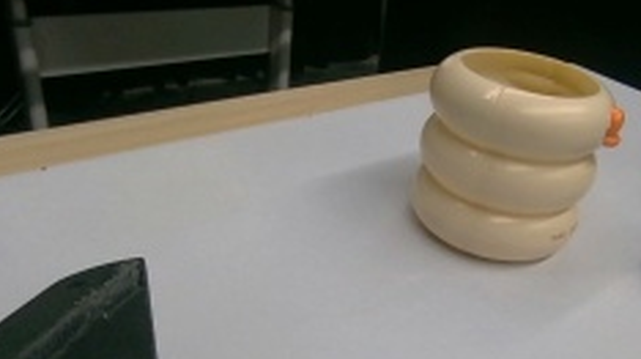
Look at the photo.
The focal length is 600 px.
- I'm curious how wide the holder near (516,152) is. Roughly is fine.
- Somewhere near 10cm.
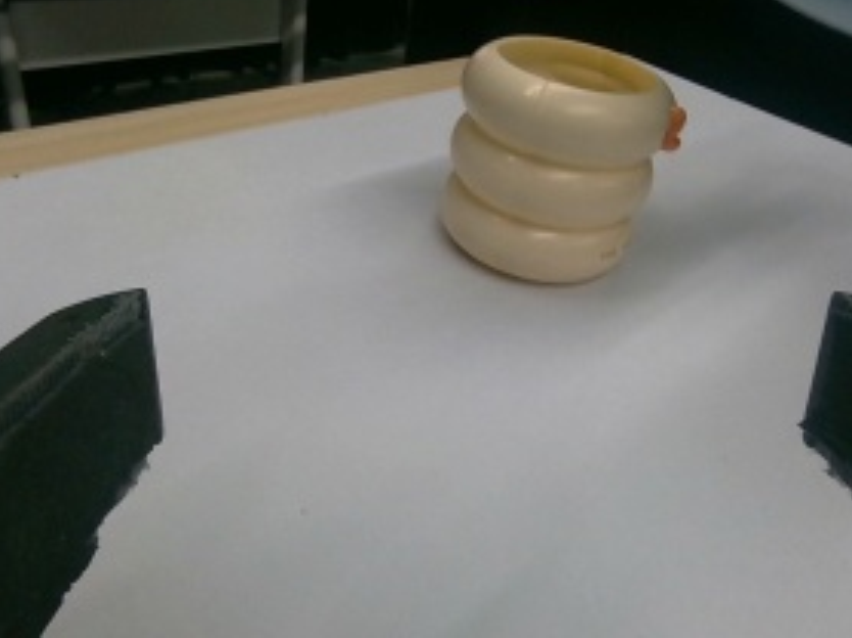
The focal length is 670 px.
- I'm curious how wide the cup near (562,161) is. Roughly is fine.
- Somewhere near 10cm.
